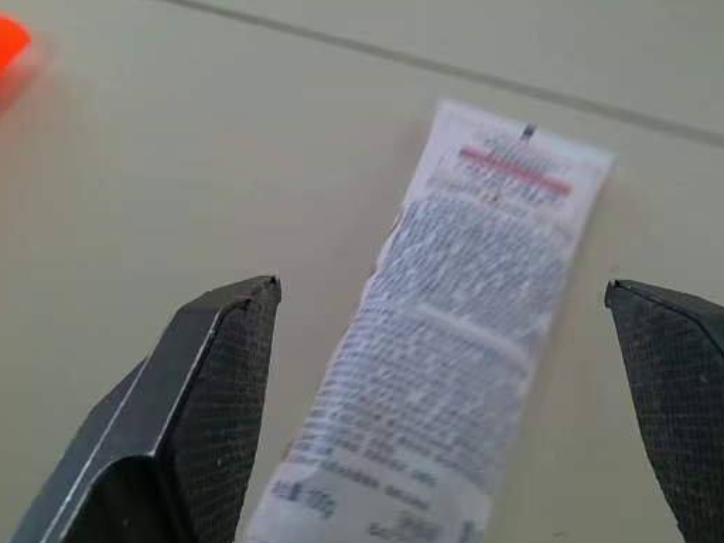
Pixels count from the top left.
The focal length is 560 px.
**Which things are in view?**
White printed packet or tube, two dark gripper jaws, orange-red object, pale surface

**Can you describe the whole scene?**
A white packet or tube covered in small printed text lies on a pale, tile-like surface with a grey line running across it. Two dark, textured gripper jaws reach in from the lower left and right, on either side of it. A bright orange-red object is partly visible at the upper left edge.

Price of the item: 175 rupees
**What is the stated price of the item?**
The stated price is 175 rupees.

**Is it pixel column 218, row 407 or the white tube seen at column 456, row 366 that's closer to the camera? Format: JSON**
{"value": "pixel column 218, row 407"}

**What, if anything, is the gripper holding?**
The gripper isn't holding anything; its jaws are open.

